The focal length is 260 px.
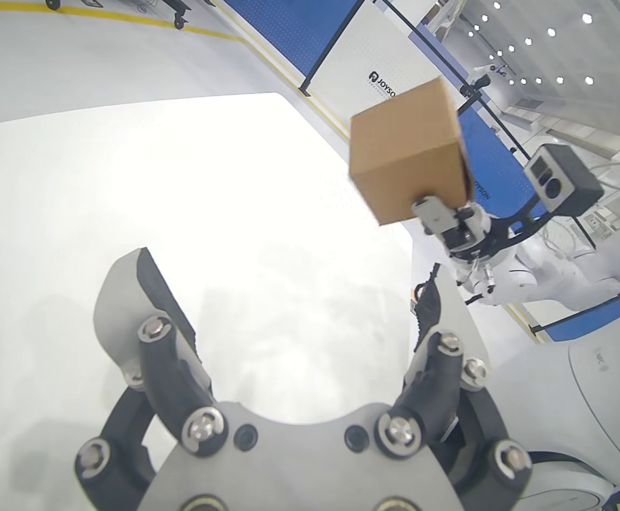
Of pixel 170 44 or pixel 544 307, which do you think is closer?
pixel 170 44

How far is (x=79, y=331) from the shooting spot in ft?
0.608

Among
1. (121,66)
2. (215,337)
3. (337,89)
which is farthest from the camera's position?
(337,89)

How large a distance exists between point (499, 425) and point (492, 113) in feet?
10.594

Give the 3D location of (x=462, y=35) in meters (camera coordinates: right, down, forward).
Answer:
(3.156, -4.533, 5.044)

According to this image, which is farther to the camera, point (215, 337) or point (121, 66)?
point (121, 66)

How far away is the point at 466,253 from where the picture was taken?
304mm

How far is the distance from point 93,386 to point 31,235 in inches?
5.29

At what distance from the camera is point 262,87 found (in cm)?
234.4

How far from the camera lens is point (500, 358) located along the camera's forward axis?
7.771 feet

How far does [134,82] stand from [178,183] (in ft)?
5.030

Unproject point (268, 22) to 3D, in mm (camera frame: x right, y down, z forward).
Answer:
(-437, -2494, 2637)

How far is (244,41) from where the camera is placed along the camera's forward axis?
2.767 metres

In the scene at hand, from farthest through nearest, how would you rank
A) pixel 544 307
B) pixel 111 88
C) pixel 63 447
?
1. pixel 544 307
2. pixel 111 88
3. pixel 63 447

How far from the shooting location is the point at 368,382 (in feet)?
1.201

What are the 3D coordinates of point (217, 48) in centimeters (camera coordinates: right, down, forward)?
(-82.5, -184.9, 220.8)

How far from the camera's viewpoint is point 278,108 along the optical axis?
0.675 meters

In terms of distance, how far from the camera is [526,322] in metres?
3.302

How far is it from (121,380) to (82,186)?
0.190 m

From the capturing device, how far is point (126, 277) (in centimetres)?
7.8

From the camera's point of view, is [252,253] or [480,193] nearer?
[252,253]

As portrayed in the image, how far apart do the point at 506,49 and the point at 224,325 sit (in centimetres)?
745.3

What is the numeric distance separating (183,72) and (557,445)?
2359mm
